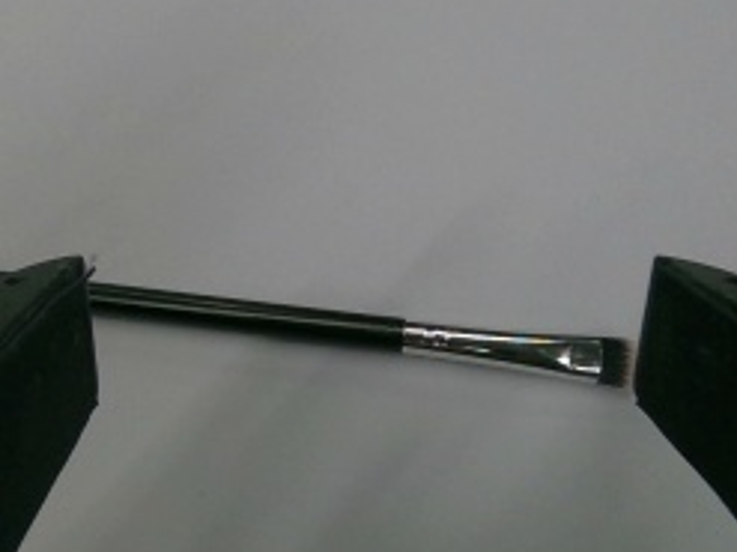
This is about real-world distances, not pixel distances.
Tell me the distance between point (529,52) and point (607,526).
114 mm
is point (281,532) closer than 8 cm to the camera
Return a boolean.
false
